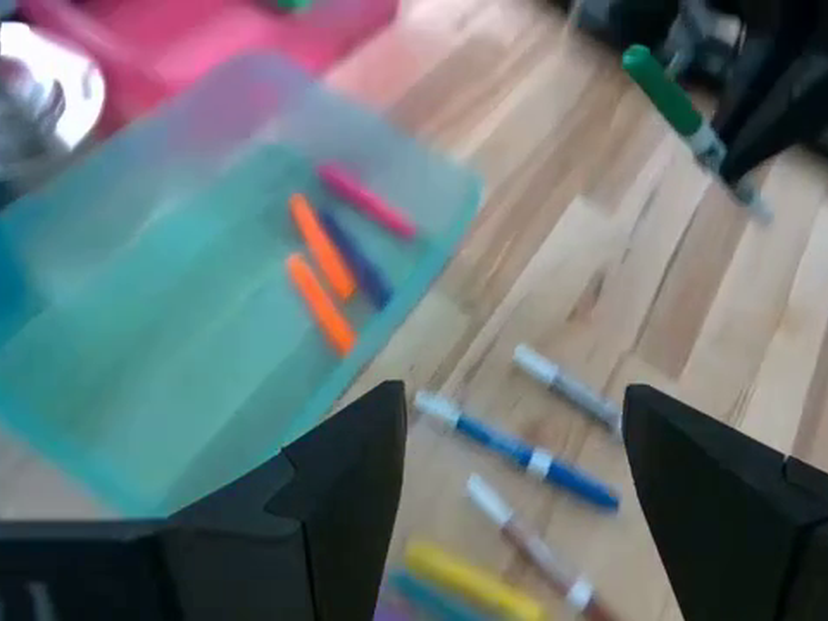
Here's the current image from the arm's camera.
For the TCP to aim directly at the green marker near (646,69), the required in-plane correction is 2.0 inches right and 2.8 inches up.
For the TCP to aim directly at the red marker near (335,175), the required in-plane correction is 4.3 inches left and 0.6 inches up.
The separation between the fingertips and the orange marker near (330,319) measures 10.1 inches.
Depth-wise, along the approach, the green marker near (646,69) lies in front of the fingers by 4.9 inches.
